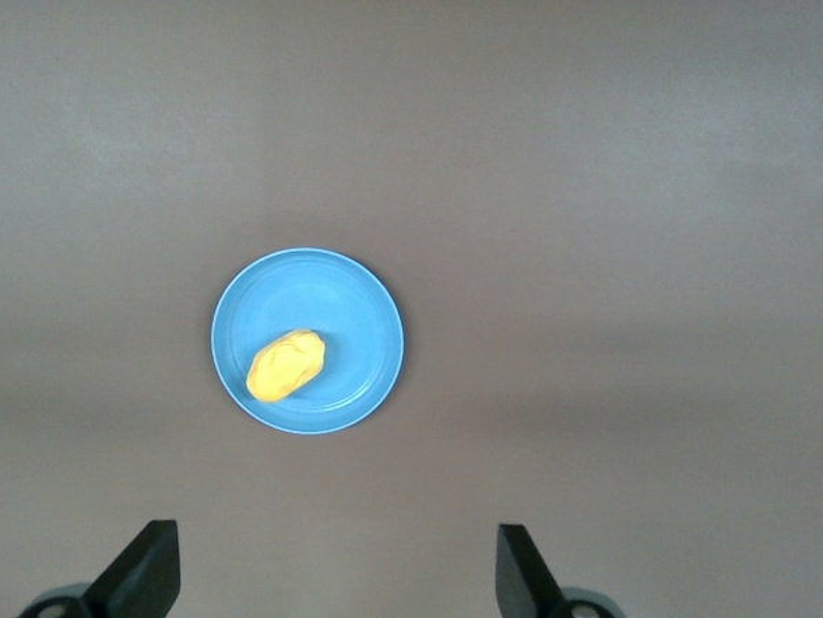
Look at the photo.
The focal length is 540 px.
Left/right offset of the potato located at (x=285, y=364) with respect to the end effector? 7.8 cm to the left
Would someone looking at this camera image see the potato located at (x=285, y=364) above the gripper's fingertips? yes
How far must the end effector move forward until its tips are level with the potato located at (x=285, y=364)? approx. 37.0 cm
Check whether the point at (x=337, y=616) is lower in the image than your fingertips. yes
